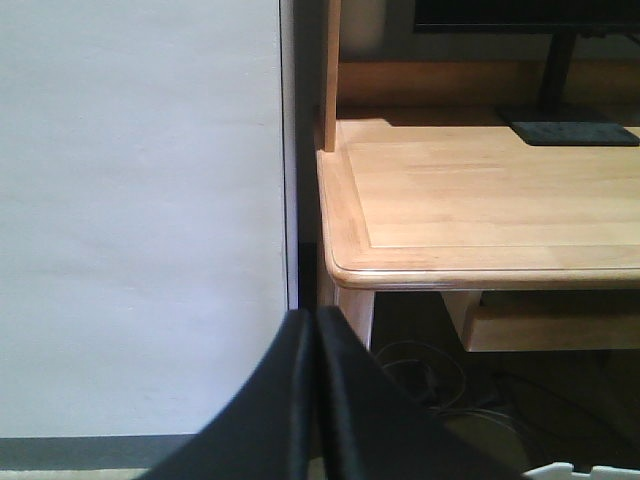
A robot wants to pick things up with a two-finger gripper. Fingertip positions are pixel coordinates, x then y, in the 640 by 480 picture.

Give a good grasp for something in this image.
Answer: [[313, 209], [376, 210]]

